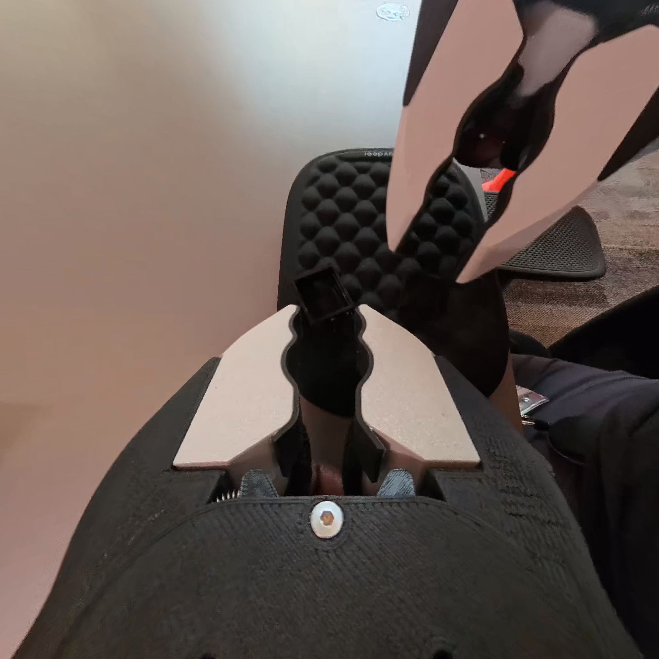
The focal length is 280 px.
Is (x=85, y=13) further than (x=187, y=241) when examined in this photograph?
Yes

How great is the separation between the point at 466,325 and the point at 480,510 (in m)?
0.106

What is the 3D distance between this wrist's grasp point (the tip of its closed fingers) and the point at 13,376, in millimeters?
183

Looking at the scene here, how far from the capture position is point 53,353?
0.162 metres

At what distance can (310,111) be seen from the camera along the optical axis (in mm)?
239

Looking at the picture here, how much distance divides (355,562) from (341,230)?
0.510 ft

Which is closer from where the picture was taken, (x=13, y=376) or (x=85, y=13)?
(x=13, y=376)

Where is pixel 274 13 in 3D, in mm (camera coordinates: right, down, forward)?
(-60, -343, 300)

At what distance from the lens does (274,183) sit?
20.9cm

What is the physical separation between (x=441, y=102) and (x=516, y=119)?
55mm

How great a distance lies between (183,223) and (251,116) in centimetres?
12.1

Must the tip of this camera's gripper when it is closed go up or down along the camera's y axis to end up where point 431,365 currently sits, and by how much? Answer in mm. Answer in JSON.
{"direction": "down", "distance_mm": 21}

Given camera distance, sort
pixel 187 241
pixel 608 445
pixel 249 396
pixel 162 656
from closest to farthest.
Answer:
1. pixel 162 656
2. pixel 249 396
3. pixel 608 445
4. pixel 187 241

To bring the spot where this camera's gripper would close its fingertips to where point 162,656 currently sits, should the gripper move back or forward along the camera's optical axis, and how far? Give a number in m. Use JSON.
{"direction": "back", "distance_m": 0.107}

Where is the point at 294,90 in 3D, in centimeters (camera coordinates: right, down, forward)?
(-3.2, -21.5, 24.9)

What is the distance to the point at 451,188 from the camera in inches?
6.89

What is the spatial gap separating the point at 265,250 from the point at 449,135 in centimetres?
12.2

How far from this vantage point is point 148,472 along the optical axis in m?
0.061

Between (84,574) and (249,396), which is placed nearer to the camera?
(84,574)

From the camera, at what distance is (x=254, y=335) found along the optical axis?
0.343 ft

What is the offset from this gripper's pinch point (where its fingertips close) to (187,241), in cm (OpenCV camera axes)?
(-9.7, -5.1, 4.7)

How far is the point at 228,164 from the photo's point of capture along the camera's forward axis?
217 millimetres

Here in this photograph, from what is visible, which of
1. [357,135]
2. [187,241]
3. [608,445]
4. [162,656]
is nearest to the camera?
[162,656]

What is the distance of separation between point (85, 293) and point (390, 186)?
0.640 feet

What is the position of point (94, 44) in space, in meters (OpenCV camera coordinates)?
(-0.241, -0.293, 0.284)

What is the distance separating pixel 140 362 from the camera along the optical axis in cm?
16.0

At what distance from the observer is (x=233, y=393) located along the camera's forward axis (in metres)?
0.080
